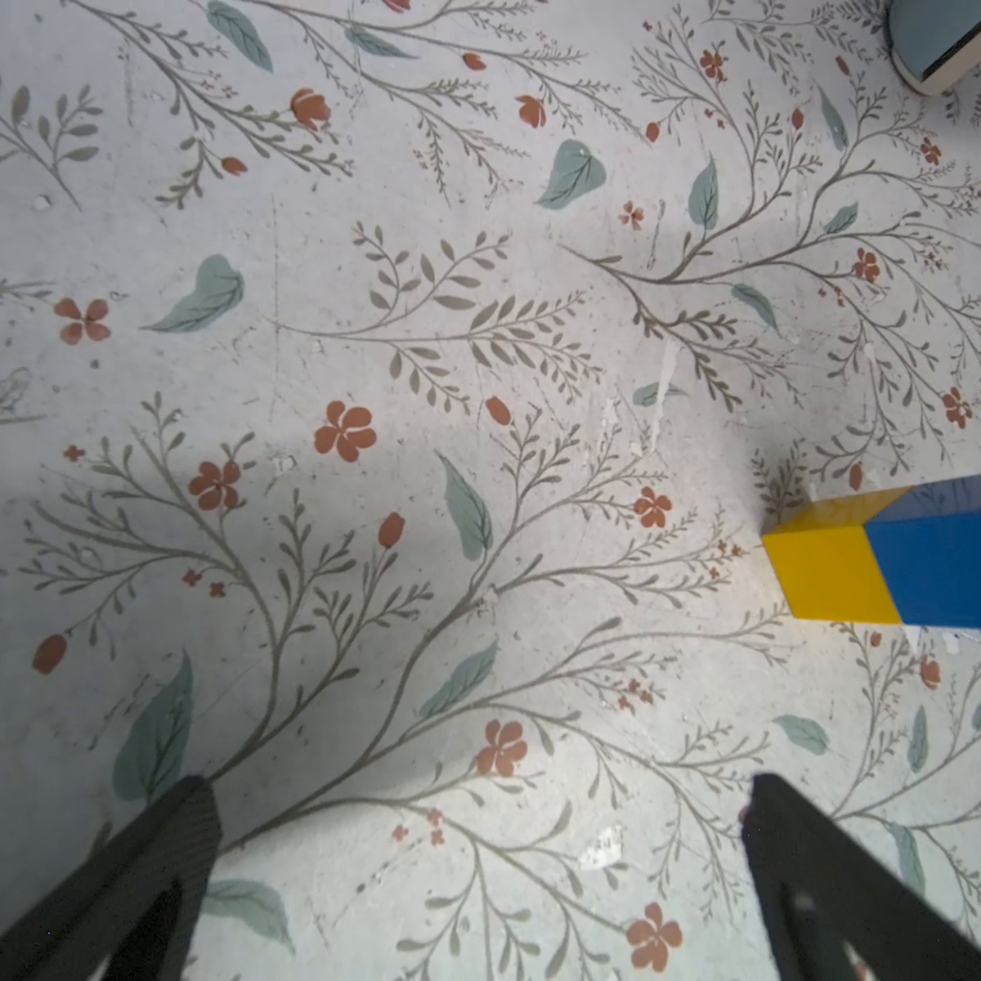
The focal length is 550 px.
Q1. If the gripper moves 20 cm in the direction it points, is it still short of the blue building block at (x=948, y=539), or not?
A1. no

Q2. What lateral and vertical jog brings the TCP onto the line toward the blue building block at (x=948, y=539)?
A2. 12.8 cm right and 0.9 cm up

